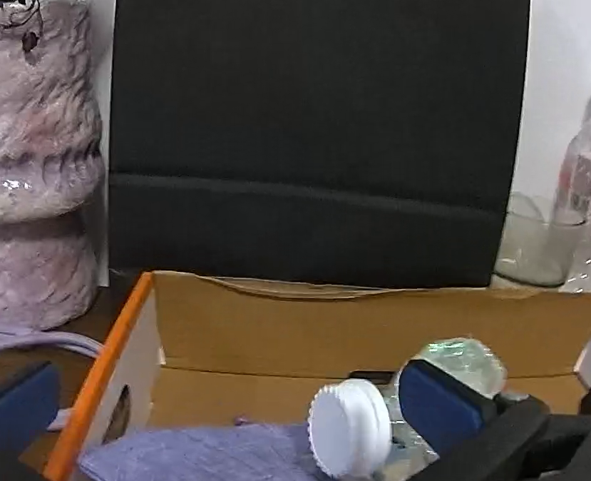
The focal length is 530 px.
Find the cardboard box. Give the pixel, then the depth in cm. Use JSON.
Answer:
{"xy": [349, 319], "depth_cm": 33.5}

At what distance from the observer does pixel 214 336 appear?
0.34 meters

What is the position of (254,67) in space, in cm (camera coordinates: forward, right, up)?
(30.3, -2.3, 10.2)

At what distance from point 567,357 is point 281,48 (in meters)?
0.30

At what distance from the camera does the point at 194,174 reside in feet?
1.05

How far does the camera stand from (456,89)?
0.978ft

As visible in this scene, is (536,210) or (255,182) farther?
(536,210)

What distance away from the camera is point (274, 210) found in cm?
32.8

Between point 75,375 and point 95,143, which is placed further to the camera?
point 95,143

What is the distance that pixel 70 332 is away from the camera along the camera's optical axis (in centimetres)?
37.0

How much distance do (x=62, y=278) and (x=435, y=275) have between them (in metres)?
0.27

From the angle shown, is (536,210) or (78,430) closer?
(78,430)

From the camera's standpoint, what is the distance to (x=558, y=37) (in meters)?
0.39

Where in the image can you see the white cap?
(351, 437)

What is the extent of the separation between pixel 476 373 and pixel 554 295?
0.10m

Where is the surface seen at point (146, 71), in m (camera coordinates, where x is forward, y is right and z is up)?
(0.299, -0.088, 0.102)

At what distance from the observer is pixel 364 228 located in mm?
330

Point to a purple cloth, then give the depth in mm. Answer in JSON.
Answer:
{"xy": [214, 469], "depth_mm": 185}

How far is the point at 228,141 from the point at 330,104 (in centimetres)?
6.5

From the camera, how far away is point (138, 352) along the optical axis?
0.28 metres
